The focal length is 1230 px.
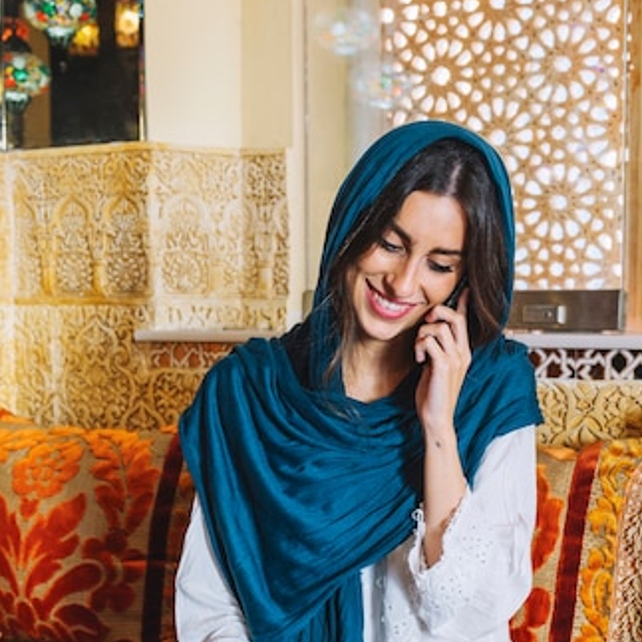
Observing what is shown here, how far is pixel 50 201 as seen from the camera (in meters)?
3.05

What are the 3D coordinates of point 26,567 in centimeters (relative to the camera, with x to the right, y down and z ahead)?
(-59, 50, 247)

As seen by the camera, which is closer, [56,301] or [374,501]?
[374,501]

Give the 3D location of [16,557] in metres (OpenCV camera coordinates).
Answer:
(-0.62, 0.48, 2.48)

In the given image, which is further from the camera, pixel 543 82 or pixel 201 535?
pixel 543 82

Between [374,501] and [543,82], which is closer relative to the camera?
[374,501]

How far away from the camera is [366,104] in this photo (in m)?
2.99

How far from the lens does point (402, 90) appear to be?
2.97 m

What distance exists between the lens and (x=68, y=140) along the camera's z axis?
3037 millimetres

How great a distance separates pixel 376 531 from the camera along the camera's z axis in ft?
5.41

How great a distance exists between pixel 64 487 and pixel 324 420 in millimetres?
942

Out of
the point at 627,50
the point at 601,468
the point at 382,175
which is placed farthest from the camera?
the point at 627,50

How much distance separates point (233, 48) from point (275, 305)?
0.63 metres

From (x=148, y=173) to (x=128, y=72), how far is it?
9.8 inches

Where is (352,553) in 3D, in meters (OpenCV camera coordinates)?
(0.04, 0.31, 1.65)

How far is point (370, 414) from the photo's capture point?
1.73 metres

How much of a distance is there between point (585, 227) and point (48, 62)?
1343 millimetres

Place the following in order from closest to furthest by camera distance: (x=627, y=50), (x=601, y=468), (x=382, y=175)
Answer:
1. (x=382, y=175)
2. (x=601, y=468)
3. (x=627, y=50)

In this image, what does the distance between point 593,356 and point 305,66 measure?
1.08 metres

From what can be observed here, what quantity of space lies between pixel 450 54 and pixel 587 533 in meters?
1.29

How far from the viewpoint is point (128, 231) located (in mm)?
2948

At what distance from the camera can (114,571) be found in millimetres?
2406

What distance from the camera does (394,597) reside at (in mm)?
1638
